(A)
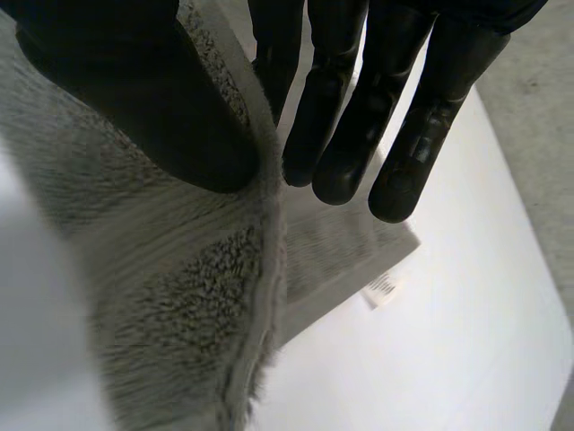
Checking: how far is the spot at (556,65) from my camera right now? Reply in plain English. The z-distance from the camera to the spot at (556,65) is 54.3 cm.
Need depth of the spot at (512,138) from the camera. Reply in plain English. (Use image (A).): Measured from the camera, the spot at (512,138) is 61.0 cm away.
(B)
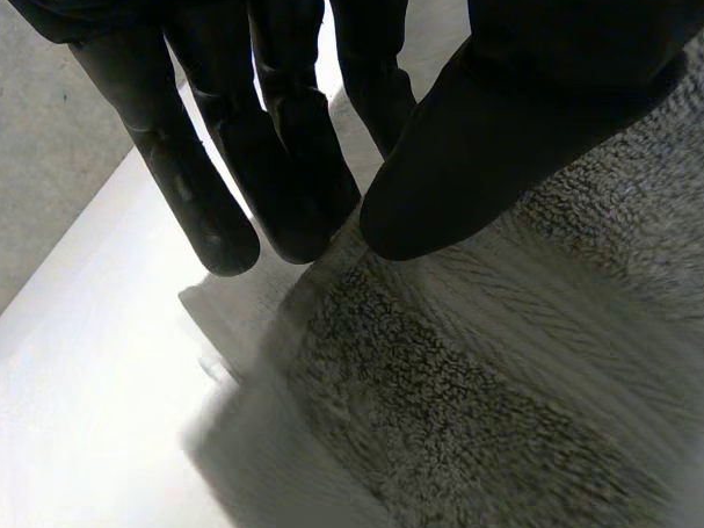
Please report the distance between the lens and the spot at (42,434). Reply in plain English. Seen from the camera, the spot at (42,434) lies at a depth of 38.4 cm.
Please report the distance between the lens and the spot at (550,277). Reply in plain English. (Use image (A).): The camera sees the spot at (550,277) at a depth of 61.1 cm.
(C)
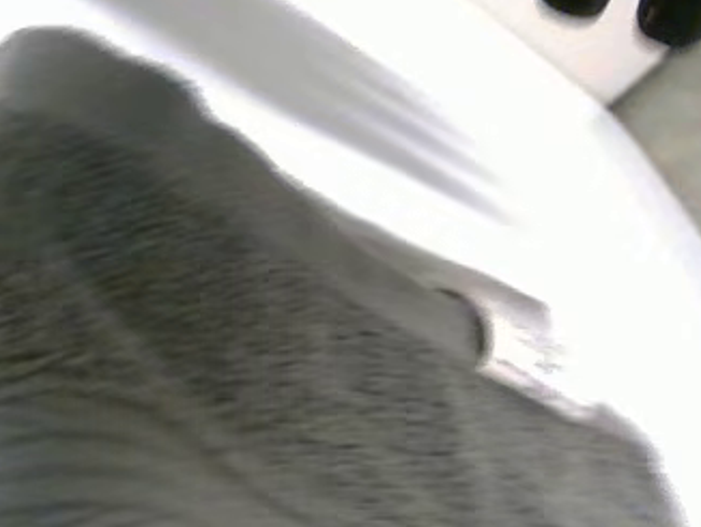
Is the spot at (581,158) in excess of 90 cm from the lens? No
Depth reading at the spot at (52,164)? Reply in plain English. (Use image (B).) The z-distance from the camera to the spot at (52,164) is 60.5 cm.
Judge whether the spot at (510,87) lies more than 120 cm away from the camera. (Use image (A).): No
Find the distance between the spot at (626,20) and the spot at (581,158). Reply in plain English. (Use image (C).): In the real scene, the spot at (626,20) and the spot at (581,158) are separated by 23.3 cm, point to point.
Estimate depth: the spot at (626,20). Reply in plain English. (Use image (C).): The distance between the camera and the spot at (626,20) comes out to 78.3 cm.
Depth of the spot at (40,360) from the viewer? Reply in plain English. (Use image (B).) The distance between the lens and the spot at (40,360) is 46.3 cm.
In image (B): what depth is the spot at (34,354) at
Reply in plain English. From where the picture was taken, the spot at (34,354) is about 48.1 cm away.
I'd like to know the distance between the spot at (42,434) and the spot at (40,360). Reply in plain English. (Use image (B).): Straight-line distance, the spot at (42,434) to the spot at (40,360): 10.8 cm.
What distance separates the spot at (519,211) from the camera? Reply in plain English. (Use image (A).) The camera is separated from the spot at (519,211) by 61.0 cm.
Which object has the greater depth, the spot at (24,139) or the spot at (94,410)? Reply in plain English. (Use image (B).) Seen from the camera, of the spot at (24,139) and the spot at (94,410) the further one is the spot at (24,139).
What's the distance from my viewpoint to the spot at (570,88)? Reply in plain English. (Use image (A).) The depth of the spot at (570,88) is 53.7 cm.
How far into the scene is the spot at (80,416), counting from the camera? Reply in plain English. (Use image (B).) Relative to the camera, the spot at (80,416) sits at a depth of 36.0 cm.
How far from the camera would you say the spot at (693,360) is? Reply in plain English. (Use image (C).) From the look of it, the spot at (693,360) is 49.7 cm from the camera.
